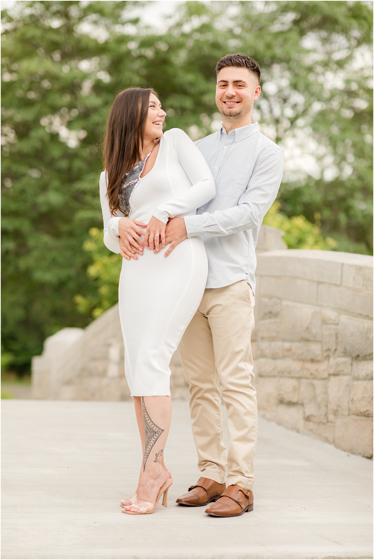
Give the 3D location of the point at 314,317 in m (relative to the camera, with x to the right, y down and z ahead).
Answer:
(0.96, 0.29, 9.17)

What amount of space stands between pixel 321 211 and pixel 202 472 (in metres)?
25.6

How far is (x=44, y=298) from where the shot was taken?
32531 millimetres

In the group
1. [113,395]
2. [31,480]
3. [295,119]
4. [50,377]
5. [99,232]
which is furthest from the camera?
[295,119]

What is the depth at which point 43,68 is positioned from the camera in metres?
28.3

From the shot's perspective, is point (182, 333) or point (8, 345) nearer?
point (182, 333)

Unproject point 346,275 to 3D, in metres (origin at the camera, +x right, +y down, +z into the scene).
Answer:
(1.10, -0.03, 8.39)

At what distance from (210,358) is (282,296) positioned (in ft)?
14.1

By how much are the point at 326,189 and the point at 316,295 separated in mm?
22805

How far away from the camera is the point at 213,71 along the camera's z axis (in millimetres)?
30031

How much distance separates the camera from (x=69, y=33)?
101ft

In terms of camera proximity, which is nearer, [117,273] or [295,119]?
[117,273]

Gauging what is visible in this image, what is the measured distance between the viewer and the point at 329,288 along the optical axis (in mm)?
8859

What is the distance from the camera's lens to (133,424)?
991 cm

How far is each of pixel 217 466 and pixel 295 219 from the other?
41.8ft

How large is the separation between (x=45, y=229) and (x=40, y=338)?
3.15 metres

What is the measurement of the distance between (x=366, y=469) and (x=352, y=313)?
1.25 meters

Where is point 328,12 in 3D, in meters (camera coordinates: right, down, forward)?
(3.46, -6.55, 29.70)

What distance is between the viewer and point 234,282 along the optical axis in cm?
559

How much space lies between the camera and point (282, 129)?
3102cm

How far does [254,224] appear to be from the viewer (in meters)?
5.51

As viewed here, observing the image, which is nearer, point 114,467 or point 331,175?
point 114,467

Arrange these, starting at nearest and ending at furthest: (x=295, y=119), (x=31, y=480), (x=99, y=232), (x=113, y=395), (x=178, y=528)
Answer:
(x=178, y=528) → (x=31, y=480) → (x=113, y=395) → (x=99, y=232) → (x=295, y=119)
